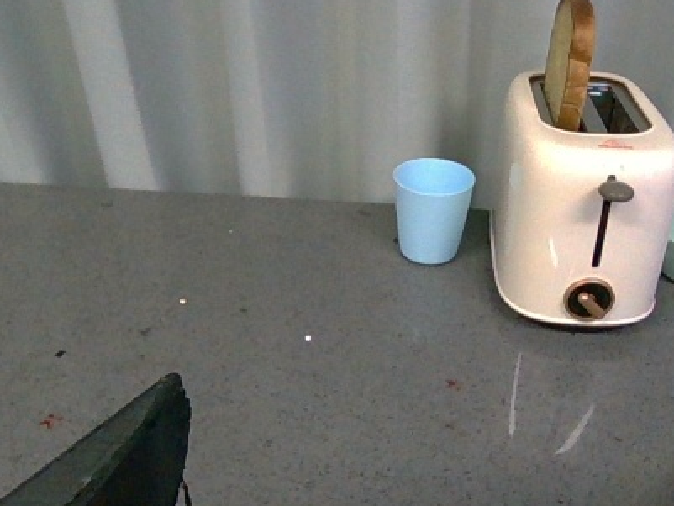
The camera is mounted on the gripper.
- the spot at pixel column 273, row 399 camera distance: 50.4 centimeters.
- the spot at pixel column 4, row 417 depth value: 49.9 centimeters.
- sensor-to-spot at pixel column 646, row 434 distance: 46.0 centimeters.
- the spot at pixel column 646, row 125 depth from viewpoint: 54.8 centimeters.
